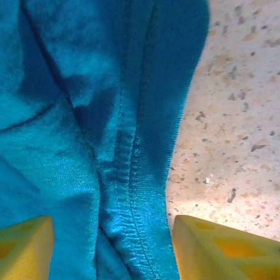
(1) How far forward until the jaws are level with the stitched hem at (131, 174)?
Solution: The stitched hem at (131, 174) is 0.4 in ahead.
